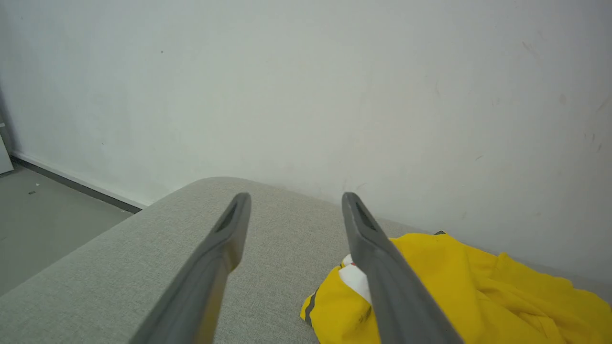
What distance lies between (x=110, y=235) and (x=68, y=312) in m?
0.122

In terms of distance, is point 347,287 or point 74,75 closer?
point 347,287

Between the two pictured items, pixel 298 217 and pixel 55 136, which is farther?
pixel 55 136

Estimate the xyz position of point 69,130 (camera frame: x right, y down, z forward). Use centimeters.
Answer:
(-80.5, -12.4, 77.6)

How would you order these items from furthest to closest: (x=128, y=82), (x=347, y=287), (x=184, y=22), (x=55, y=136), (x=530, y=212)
(x=55, y=136) > (x=128, y=82) > (x=184, y=22) > (x=530, y=212) > (x=347, y=287)

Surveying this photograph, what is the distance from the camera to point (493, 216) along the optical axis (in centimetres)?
46.8

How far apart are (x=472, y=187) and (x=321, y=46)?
409 millimetres

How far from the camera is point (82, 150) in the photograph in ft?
2.597

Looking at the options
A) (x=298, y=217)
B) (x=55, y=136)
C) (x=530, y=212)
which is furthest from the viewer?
(x=55, y=136)

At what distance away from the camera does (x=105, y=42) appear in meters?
0.601

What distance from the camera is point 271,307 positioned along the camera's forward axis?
22.4 cm

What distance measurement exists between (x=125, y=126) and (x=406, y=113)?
0.766 m

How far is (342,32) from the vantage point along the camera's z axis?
1.436 ft

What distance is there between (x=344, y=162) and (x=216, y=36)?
0.398 m

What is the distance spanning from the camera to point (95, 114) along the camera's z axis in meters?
0.711

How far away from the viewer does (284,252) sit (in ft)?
0.961

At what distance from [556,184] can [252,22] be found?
2.188 feet

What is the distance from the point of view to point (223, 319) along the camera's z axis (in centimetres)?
20.8

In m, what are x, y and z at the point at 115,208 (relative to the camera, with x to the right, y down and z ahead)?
(-0.722, 0.163, 0.884)

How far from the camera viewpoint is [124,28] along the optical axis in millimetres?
569

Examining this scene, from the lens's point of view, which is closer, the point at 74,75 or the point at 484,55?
the point at 484,55

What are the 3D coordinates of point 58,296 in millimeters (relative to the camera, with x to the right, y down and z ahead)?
(-239, 127, 214)

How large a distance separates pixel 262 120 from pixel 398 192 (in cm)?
35.0
